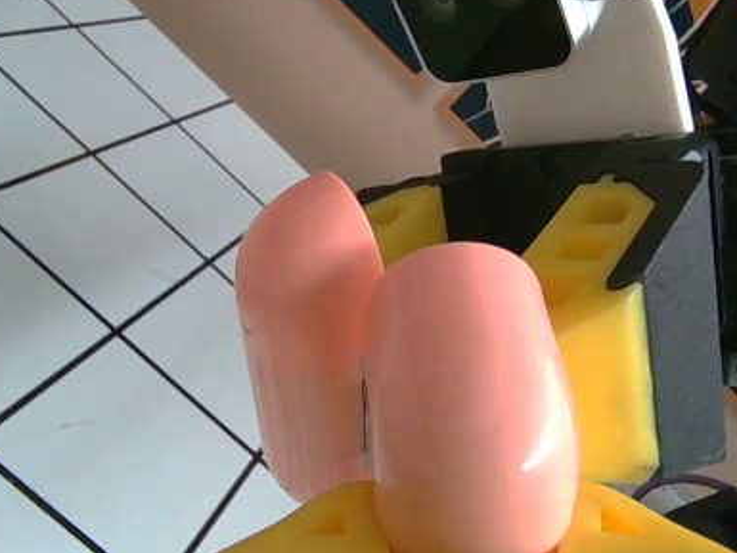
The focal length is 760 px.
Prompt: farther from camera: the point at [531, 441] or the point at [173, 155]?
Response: the point at [173, 155]

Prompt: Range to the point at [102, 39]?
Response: ~59.5 cm

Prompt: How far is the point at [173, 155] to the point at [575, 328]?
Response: ~48.2 cm

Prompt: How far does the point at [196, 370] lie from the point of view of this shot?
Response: ~43.7 cm

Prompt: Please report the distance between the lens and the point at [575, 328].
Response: ~11.3 cm

